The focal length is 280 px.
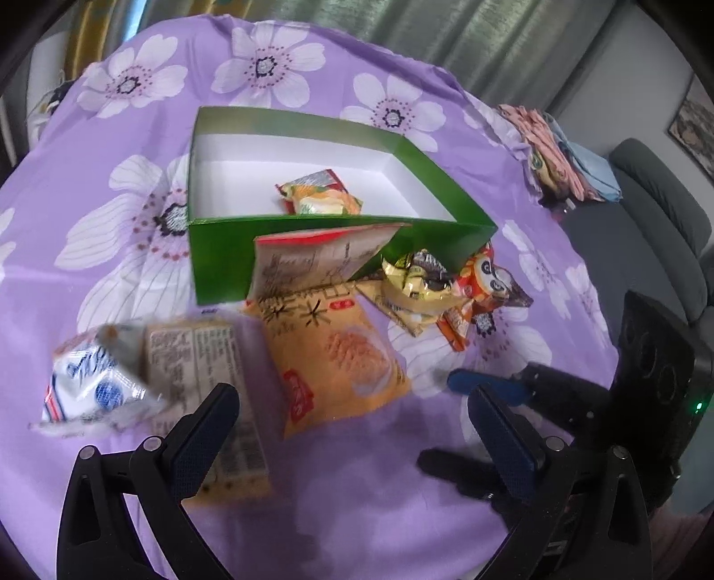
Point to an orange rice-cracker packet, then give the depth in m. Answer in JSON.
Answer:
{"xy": [330, 357], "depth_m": 0.141}

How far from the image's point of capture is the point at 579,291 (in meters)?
0.58

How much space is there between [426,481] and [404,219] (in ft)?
0.55

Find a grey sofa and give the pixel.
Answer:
(647,214)

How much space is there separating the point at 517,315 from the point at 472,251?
11.1 cm

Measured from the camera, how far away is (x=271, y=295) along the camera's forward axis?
0.15 m

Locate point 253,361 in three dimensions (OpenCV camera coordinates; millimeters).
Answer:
(-59, 33, 152)

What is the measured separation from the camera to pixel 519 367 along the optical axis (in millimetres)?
238

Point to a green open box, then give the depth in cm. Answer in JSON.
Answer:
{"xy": [232, 259], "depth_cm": 13.9}

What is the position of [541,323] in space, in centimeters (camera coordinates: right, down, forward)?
(25.5, 2.5, 31.4)

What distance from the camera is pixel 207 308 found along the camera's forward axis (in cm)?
16.0

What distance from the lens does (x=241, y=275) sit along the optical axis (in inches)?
6.02

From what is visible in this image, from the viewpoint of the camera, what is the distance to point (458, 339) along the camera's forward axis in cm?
21.7

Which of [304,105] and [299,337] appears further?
[304,105]

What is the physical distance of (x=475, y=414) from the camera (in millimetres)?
98

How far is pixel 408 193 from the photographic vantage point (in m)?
0.34

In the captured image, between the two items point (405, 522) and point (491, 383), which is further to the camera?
point (491, 383)

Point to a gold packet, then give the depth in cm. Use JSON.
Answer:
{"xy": [415, 281], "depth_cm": 17.9}

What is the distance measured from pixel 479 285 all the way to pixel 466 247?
59mm

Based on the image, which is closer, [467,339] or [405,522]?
[405,522]

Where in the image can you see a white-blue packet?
(94, 379)

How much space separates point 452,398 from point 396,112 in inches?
22.83

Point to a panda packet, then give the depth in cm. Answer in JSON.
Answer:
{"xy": [487, 290], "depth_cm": 20.1}
